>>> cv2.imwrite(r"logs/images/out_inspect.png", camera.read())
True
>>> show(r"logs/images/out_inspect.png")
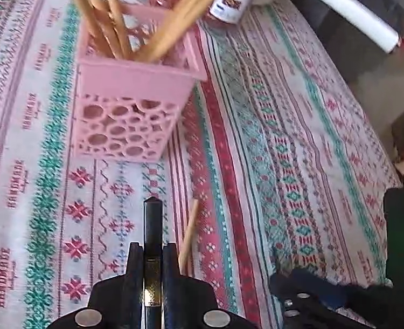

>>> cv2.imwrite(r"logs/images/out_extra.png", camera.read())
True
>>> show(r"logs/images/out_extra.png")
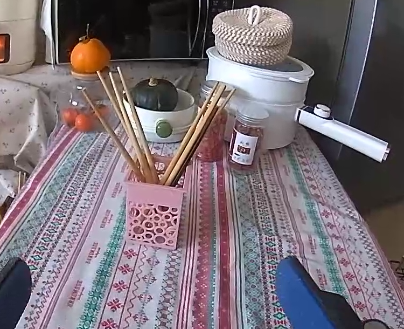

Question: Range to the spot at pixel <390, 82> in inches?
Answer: About 30.5 in

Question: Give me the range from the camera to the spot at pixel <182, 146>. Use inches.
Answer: About 17.1 in

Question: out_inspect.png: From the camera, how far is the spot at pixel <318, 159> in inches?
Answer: About 14.0 in

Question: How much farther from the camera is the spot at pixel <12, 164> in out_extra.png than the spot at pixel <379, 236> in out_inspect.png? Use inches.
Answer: 17.8 in

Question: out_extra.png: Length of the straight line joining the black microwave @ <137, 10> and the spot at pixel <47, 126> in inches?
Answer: About 14.1 in

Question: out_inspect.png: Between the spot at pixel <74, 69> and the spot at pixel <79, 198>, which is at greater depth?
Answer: The spot at pixel <74, 69>

